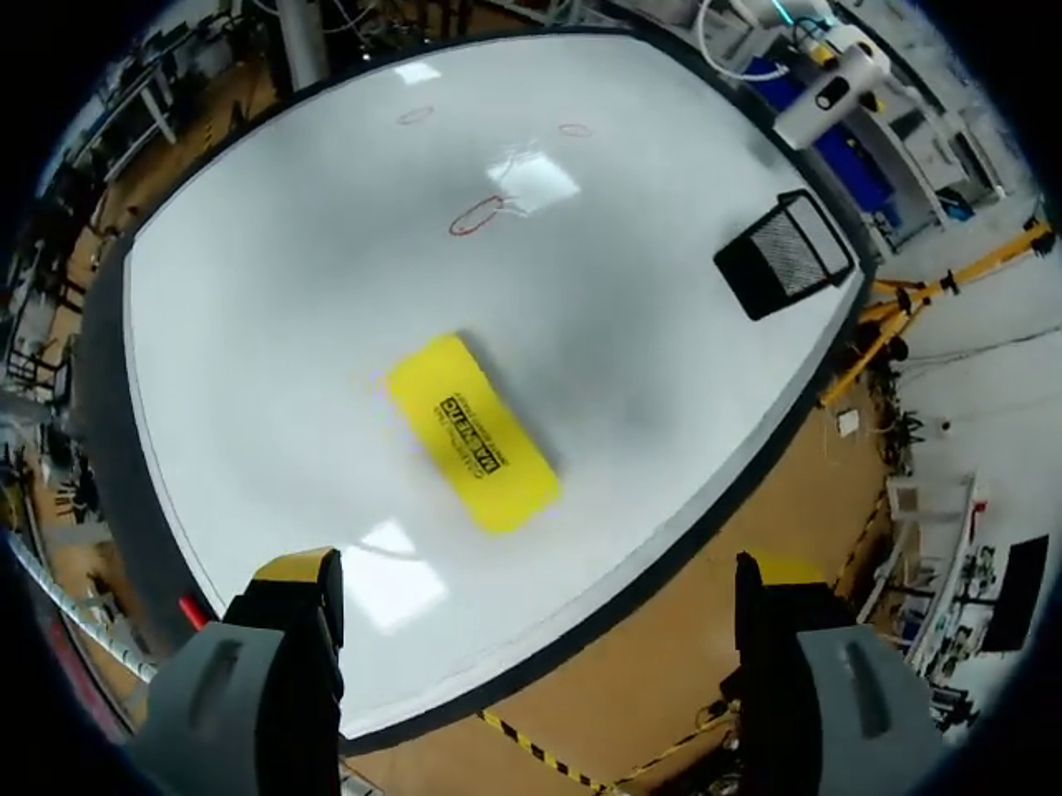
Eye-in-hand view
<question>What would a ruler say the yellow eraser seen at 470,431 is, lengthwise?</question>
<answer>~10.8 cm</answer>
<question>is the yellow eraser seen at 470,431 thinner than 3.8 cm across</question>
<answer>no</answer>
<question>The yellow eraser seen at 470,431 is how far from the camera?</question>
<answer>~18.2 cm</answer>
